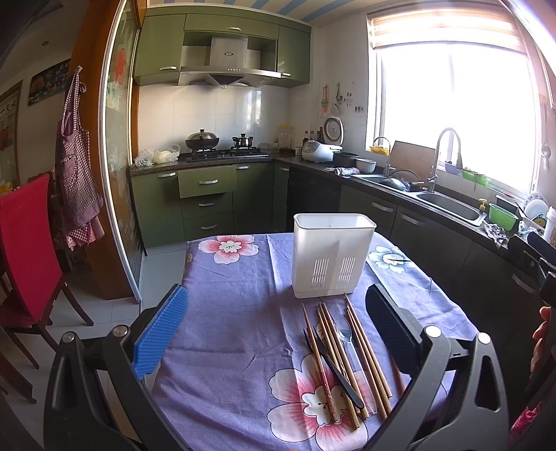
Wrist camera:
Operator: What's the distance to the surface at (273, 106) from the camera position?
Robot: Depth: 224.0 centimeters.
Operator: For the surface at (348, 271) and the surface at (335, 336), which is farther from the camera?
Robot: The surface at (348, 271), it's more distant.
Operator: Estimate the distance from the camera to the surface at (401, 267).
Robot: Roughly 49.8 centimeters from the viewpoint.
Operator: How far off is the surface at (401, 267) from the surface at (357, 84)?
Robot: Looks like 172.9 centimeters.
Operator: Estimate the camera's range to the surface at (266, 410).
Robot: Roughly 19.9 centimeters from the viewpoint.
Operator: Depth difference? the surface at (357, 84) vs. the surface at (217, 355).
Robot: Looks like 120.9 centimeters.
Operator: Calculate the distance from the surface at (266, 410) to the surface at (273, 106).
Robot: Close to 263.5 centimeters.
